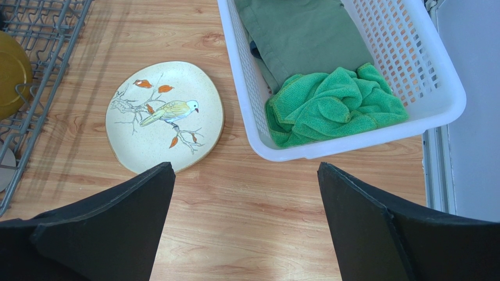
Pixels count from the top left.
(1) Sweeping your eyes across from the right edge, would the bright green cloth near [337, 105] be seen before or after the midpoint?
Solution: before
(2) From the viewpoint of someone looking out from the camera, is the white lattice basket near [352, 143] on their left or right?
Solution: right
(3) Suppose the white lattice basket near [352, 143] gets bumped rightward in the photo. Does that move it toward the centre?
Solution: no
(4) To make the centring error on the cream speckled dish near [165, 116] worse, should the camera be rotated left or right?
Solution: right
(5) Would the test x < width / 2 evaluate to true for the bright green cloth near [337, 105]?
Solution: no
